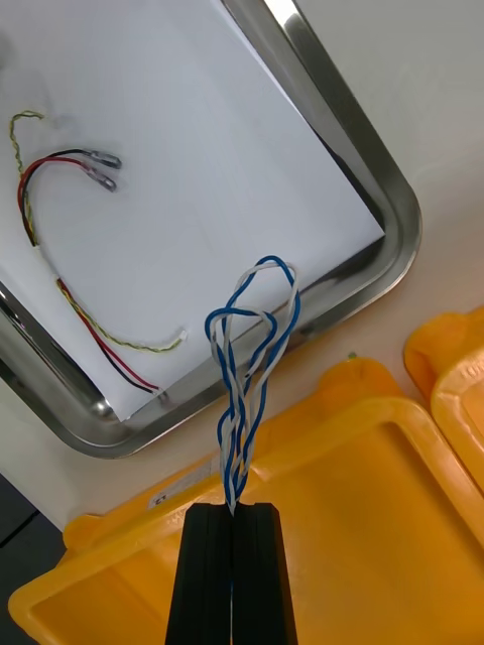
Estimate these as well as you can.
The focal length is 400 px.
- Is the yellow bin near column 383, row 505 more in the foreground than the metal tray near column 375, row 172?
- no
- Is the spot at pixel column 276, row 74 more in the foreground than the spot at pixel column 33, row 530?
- yes
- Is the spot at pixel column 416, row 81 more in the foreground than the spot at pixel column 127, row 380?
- yes
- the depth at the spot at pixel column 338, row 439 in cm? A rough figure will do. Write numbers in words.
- twenty centimetres
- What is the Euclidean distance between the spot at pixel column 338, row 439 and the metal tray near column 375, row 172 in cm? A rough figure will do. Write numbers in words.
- thirteen centimetres
